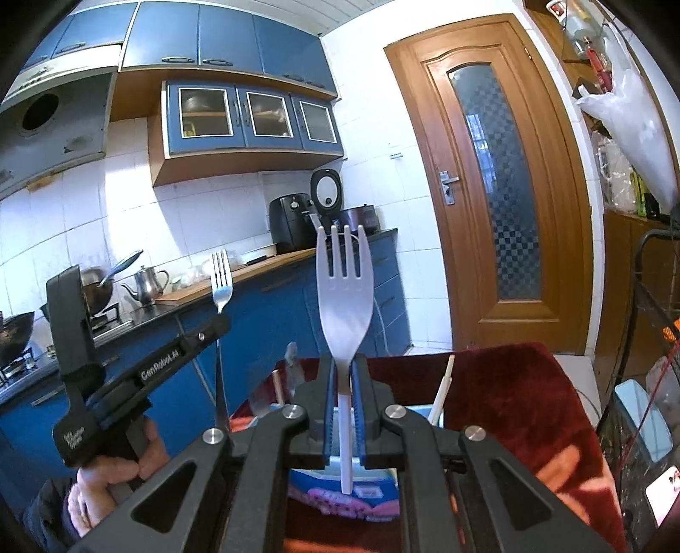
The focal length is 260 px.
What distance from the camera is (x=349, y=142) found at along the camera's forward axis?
1438 millimetres

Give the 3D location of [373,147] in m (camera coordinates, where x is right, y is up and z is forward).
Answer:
(0.194, 0.878, 1.369)

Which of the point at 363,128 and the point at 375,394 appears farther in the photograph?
the point at 363,128

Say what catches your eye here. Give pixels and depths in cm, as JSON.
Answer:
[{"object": "white plastic fork", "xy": [345, 298], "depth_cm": 12.4}, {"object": "dark red cloth", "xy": [502, 396], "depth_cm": 30.9}, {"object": "white stick", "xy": [442, 394], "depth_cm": 19.5}]

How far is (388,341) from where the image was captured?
4.794 feet

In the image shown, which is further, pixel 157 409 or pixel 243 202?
pixel 243 202

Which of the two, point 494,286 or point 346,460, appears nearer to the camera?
point 346,460

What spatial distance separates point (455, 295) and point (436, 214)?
1.499ft

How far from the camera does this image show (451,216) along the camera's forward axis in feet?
4.049

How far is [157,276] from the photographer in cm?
90.0

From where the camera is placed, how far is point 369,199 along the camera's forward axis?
4.981 feet

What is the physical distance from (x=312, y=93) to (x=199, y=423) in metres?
1.711

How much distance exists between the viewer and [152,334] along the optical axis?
0.558 m

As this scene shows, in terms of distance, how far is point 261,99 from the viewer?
39.12 inches

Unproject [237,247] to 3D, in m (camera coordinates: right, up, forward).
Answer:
(-0.544, 0.250, 1.282)

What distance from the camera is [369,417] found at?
0.249ft

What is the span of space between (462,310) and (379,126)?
3.841 feet

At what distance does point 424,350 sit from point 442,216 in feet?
2.790
